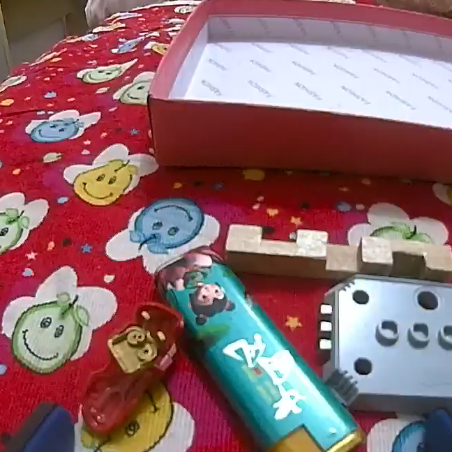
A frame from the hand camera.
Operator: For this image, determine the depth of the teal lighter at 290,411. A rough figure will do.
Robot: Approximately 10 cm.
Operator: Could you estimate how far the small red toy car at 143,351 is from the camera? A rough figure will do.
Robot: Somewhere near 11 cm.
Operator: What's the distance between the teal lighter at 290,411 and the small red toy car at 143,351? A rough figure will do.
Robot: Around 4 cm.
